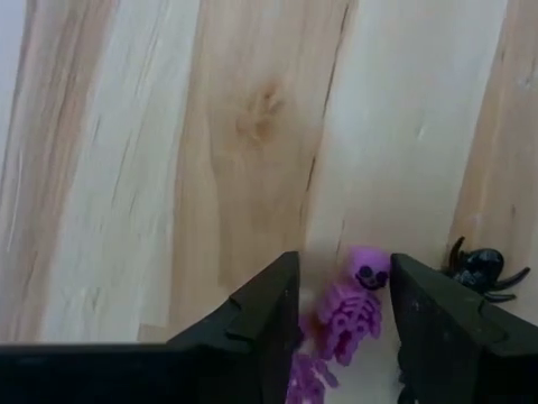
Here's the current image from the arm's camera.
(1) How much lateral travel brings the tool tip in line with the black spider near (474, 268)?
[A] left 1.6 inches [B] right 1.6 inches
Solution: [B]
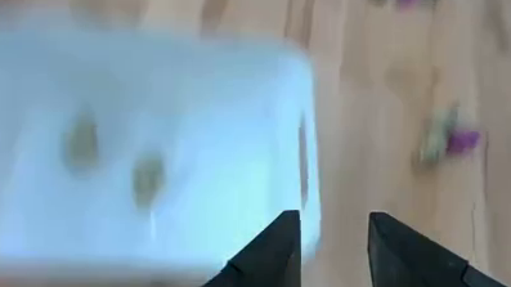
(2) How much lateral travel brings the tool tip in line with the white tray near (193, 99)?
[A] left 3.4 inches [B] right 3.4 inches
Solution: [A]
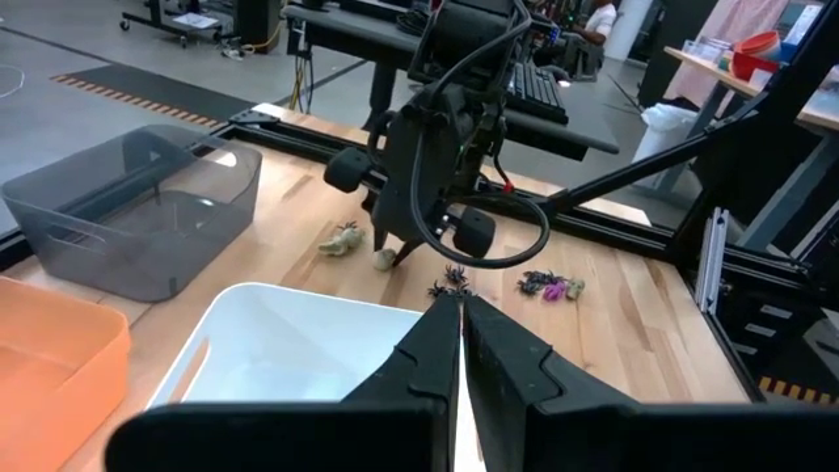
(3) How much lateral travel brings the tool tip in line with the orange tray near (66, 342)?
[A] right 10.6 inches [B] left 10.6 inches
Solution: [B]
